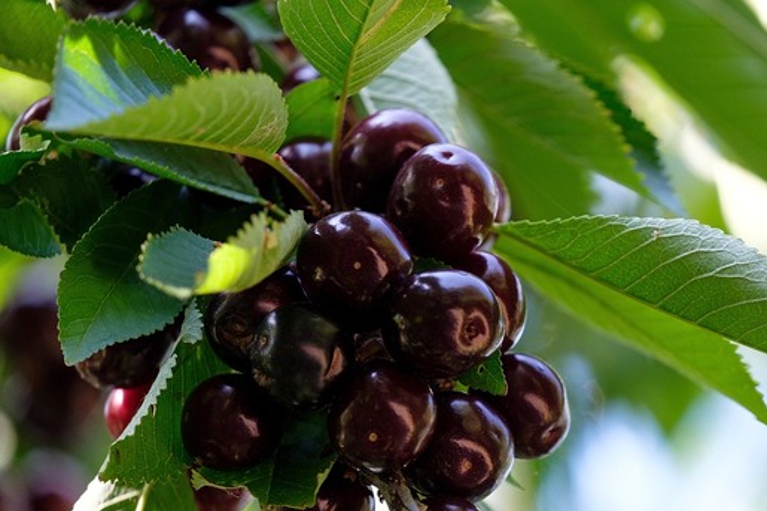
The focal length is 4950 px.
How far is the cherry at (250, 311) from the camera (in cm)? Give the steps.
Opposite edges: (289, 268), (221, 360)
Real span ≈ 2.5 cm
Apparent span = √((289 - 221)² + (360 - 268)²) = 114 px
Depth = focal length × real span / apparent span = 4950 × 2.5 / 114 = 108.6 cm
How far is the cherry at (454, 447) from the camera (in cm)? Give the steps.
Opposite edges: (477, 397), (436, 496)
Real span ≈ 2.3 cm
Apparent span = √((477 - 436)² + (496 - 397)²) = 107 px
Depth = focal length × real span / apparent span = 4950 × 2.3 / 107 = 106.4 cm
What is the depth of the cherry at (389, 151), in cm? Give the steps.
Opposite edges: (426, 116), (346, 205)
Real span ≈ 2.7 cm
Apparent span = √((426 - 346)² + (205 - 116)²) = 120 px
Depth = focal length × real span / apparent span = 4950 × 2.7 / 120 = 111.4 cm
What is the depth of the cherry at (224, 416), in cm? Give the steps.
Opposite edges: (180, 422), (279, 422)
Real span ≈ 2.1 cm
Apparent span = 279 - 180 = 99 px
Depth = focal length × real span / apparent span = 4950 × 2.1 / 99 = 105.0 cm
